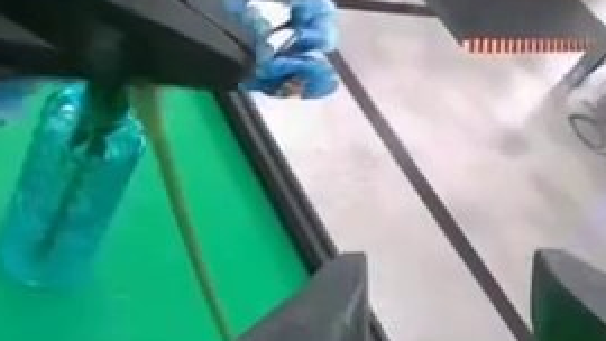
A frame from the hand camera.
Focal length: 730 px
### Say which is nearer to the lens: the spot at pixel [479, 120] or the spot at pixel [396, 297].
the spot at pixel [396, 297]

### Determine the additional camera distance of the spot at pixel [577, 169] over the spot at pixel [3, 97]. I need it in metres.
2.41 m

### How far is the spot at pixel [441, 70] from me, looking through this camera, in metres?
2.62 m

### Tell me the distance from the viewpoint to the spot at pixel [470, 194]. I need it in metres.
2.21 m

